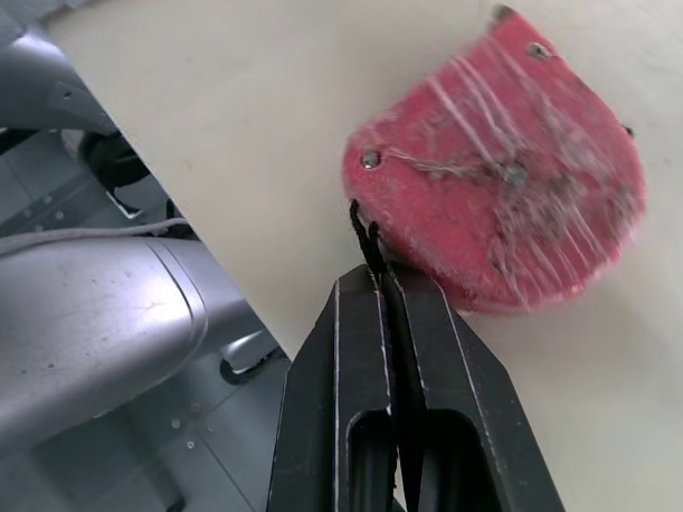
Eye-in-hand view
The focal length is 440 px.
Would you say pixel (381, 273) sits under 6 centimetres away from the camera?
No

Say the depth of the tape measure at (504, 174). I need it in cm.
9.2 centimetres

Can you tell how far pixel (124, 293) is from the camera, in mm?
235 millimetres

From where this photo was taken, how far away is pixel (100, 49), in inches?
4.8 inches

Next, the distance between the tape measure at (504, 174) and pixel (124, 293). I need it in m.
0.211 metres

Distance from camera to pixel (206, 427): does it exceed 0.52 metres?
Yes

